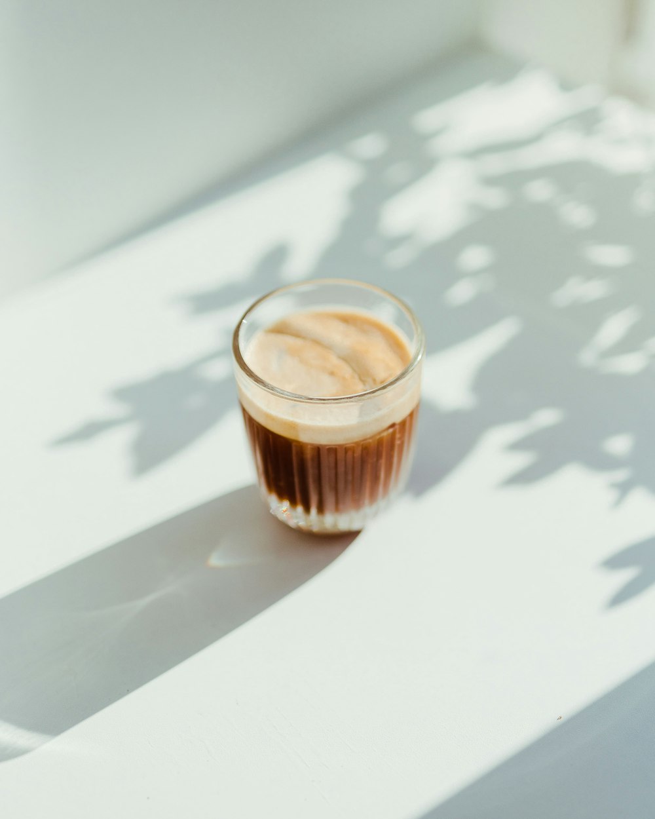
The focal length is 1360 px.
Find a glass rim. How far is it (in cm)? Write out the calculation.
Pixel: (330, 398)
Edge pixels: (232, 350), (423, 339)
Size in pixels = √((423 − 232)² + (350 − 339)²) = 191 px
Real size ≈ 7.7 cm
Depth = focal length × real size ÷ size in pixels = 1360 × 7.7 ÷ 191 = 54.8 cm
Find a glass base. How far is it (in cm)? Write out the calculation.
Pixel: (326, 518)
Edge pixels: (272, 514), (398, 494)
Size in pixels = √((398 − 272)² + (514 − 494)²) = 128 px
Real size ≈ 5.6 cm
Depth = focal length × real size ÷ size in pixels = 1360 × 5.6 ÷ 128 = 59.5 cm
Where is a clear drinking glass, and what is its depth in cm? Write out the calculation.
Pixel: (336, 431)
Edge pixels: (331, 278), (331, 531)
Size in pixels = 531 − 278 = 253 px
Real size ≈ 10.5 cm
Depth = focal length × real size ÷ size in pixels = 1360 × 10.5 ÷ 253 = 56.4 cm
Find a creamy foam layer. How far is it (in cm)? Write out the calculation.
Pixel: (329, 374)
Edge pixels: (238, 377), (418, 374)
Size in pixels = √((418 − 238)² + (377 − 374)²) = 180 px
Real size ≈ 7.4 cm
Depth = focal length × real size ÷ size in pixels = 1360 × 7.4 ÷ 180 = 55.9 cm
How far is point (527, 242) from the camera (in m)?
0.738
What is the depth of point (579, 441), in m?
0.632
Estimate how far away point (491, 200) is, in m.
0.767
